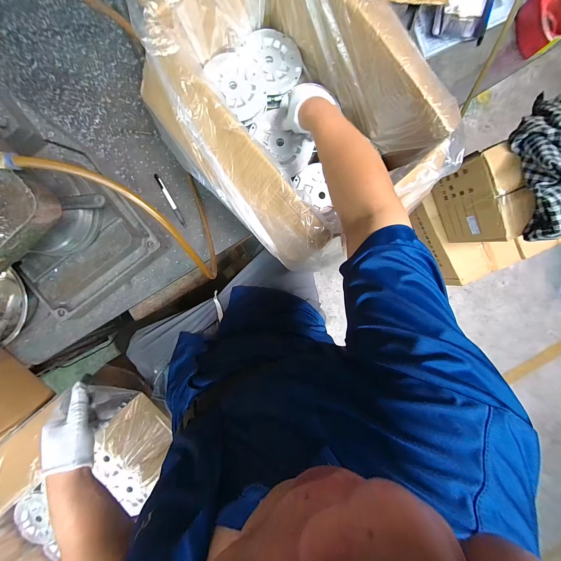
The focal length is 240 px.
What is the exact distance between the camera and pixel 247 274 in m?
0.60

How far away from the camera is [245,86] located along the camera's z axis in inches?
19.25

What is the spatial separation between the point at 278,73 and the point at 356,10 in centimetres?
18.4

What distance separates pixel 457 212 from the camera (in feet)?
2.53

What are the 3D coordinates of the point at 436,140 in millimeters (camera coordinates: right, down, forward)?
(264, -238, 406)

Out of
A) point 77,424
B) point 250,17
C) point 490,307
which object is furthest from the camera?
point 490,307

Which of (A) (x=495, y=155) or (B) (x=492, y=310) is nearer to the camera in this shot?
(A) (x=495, y=155)

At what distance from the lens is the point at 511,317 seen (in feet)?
4.27

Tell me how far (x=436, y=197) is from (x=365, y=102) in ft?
1.66

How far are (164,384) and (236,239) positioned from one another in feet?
1.26

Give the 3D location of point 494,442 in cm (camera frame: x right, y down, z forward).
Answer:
(13.4, 10.1, 15.0)

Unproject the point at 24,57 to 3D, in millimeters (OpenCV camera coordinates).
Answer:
(-582, -506, 543)

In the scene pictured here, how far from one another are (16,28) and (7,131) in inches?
11.08

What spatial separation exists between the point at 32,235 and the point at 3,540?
84.2 cm

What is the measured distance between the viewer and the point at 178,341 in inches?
23.72

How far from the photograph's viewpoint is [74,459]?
1.117ft

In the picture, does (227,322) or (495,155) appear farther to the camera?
(495,155)

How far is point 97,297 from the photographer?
0.57 m

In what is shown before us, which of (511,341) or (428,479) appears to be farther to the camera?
(511,341)

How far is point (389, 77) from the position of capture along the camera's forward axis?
401 mm

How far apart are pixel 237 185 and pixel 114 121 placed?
1.329 ft

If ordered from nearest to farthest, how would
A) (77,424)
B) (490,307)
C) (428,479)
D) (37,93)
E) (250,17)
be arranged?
(428,479)
(77,424)
(250,17)
(37,93)
(490,307)

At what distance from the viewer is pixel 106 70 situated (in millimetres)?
554
